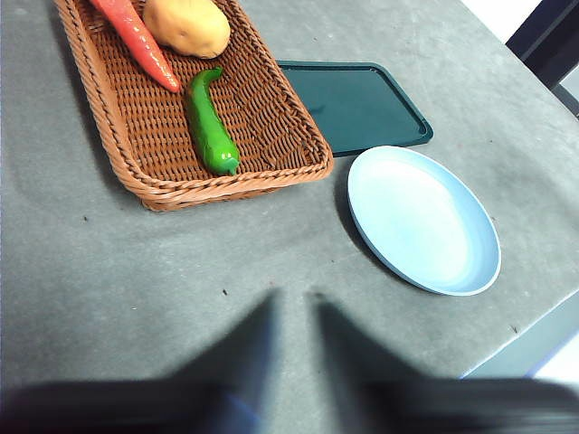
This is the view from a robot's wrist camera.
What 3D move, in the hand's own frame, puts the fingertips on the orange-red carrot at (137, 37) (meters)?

Measured from the fingertips in gripper coordinates, the orange-red carrot at (137, 37) lies 0.148 meters to the left, 0.094 meters up and 0.305 meters forward.

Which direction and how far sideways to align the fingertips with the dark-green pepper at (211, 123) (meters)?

It's 0.077 meters to the left.

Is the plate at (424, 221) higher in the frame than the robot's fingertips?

Yes.

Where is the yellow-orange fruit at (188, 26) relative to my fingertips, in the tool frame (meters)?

Shift 0.109 meters to the left, 0.107 meters up and 0.343 meters forward.

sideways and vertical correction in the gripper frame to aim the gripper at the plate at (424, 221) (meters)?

In the gripper's frame, pointing the fingers straight at the plate at (424, 221) calls for a shift of 0.151 meters to the right and 0.102 meters down.

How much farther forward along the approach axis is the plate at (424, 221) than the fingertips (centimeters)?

Still 33.5 centimeters.

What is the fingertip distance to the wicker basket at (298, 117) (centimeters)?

About 30.1 centimeters from the wicker basket at (298, 117).

